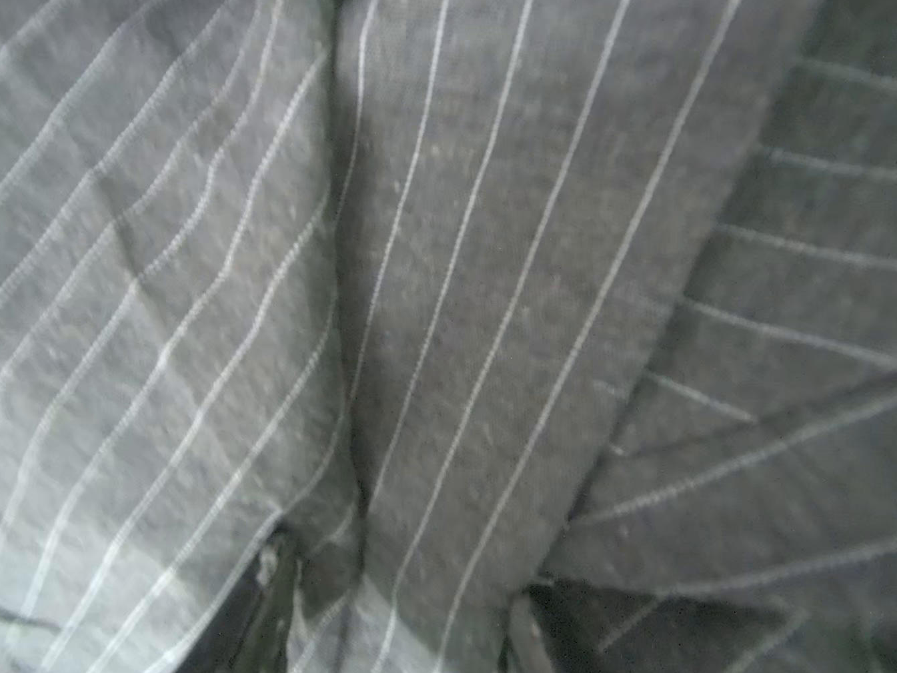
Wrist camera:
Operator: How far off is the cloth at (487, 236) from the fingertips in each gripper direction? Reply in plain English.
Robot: The move is 20 mm to the right, 60 mm up and 14 mm forward.
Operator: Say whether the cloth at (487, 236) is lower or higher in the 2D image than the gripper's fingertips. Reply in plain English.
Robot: In the 2D image, the cloth at (487, 236) appears higher than the gripper's fingertips.
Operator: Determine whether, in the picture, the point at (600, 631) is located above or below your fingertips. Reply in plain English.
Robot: The point at (600, 631) appears below the fingertips in the picture.
